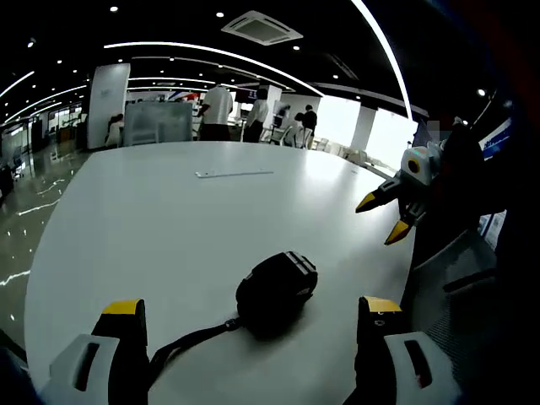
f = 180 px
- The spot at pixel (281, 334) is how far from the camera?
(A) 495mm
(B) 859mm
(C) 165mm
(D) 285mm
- (C) 165mm
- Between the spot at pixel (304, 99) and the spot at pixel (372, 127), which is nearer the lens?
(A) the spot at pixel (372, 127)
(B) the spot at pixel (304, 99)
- (A) the spot at pixel (372, 127)
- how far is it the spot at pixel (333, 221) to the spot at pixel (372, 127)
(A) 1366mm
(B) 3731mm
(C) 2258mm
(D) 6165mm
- (D) 6165mm
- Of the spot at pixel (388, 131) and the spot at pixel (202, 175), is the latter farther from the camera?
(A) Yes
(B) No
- (B) No
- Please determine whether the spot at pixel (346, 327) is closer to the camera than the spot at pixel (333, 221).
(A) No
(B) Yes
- (B) Yes
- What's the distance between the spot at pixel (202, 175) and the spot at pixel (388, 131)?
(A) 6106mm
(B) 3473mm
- (A) 6106mm
